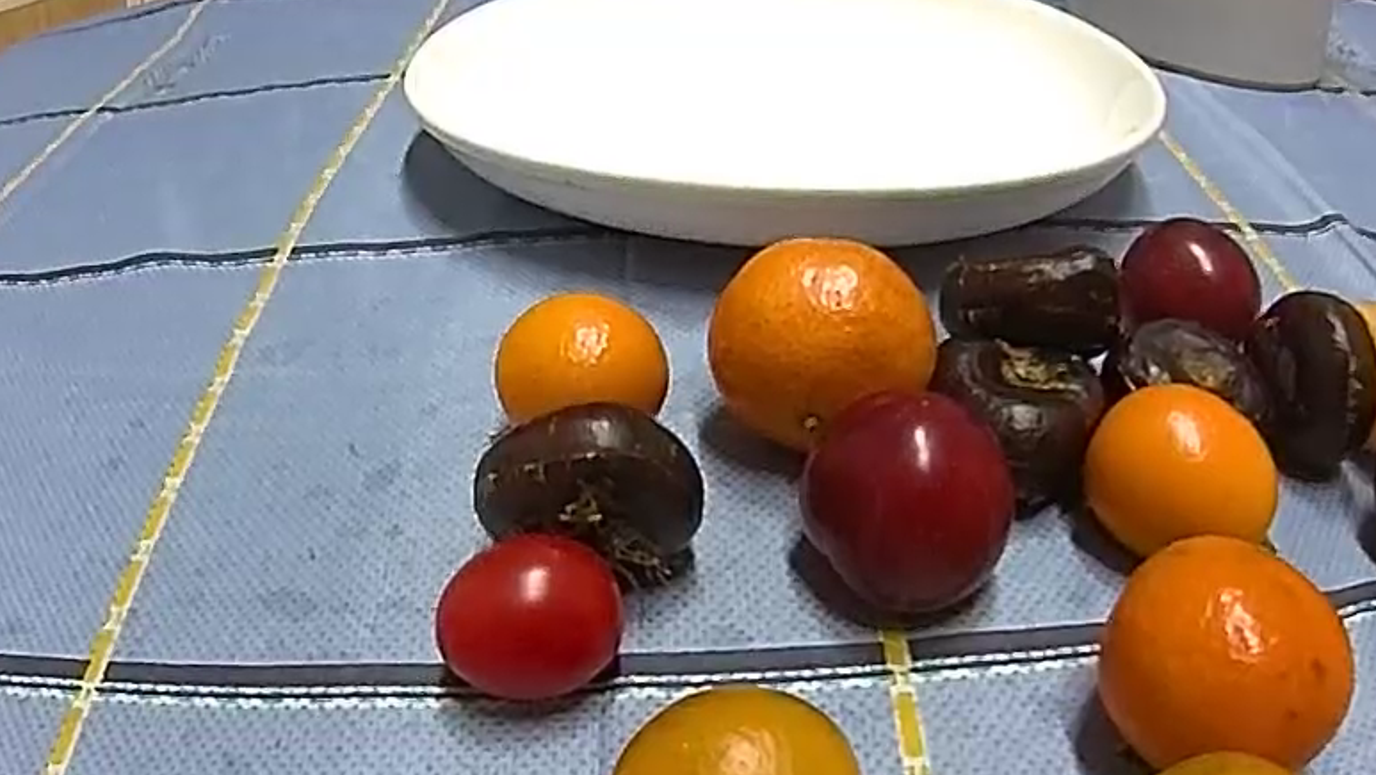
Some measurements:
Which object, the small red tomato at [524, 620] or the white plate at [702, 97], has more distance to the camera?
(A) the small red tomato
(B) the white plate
B
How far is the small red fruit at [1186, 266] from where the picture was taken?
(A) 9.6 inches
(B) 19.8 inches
A
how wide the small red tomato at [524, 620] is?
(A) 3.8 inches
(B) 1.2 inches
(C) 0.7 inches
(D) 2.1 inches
B
